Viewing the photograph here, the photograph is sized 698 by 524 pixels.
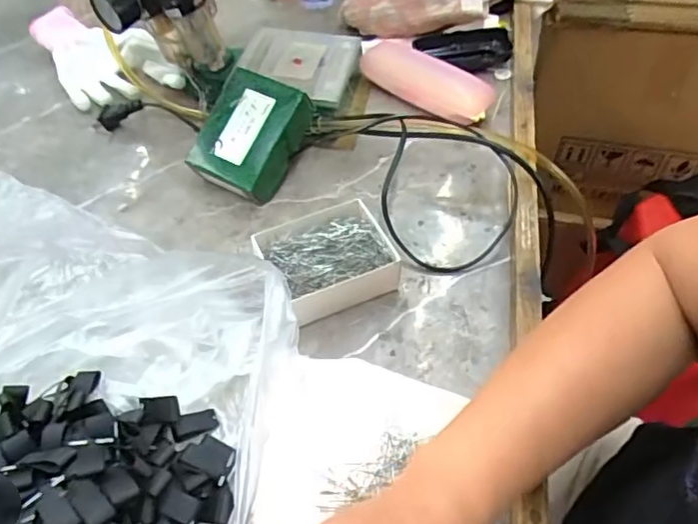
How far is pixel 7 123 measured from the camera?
0.63 m

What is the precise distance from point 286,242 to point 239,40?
453mm

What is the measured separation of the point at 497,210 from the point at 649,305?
0.22 meters

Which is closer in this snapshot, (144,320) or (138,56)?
(144,320)

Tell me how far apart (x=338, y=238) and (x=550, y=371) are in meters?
0.20

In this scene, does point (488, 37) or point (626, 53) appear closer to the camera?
point (488, 37)

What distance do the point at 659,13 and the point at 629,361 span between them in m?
0.54

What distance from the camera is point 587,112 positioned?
0.84 m

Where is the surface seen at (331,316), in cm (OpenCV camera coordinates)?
(-1.5, 4.4, 47.4)

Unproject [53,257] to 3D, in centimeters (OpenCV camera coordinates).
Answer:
(-23.8, -0.4, 46.6)

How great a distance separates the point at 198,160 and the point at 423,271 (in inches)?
9.05

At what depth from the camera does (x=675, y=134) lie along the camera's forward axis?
841 mm

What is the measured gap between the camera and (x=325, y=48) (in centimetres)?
62.5

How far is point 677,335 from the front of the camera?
342mm

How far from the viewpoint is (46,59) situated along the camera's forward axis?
26.81 inches

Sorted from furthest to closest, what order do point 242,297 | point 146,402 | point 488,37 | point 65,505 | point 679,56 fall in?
point 679,56, point 488,37, point 242,297, point 146,402, point 65,505

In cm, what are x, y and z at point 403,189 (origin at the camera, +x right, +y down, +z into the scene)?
(5.3, -7.0, 57.1)

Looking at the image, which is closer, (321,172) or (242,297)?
(242,297)

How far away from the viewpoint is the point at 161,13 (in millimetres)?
522

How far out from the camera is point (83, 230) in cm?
50.9

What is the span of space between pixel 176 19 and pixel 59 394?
1.082ft

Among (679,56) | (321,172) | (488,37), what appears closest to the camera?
(321,172)

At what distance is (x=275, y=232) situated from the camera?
47.9 cm
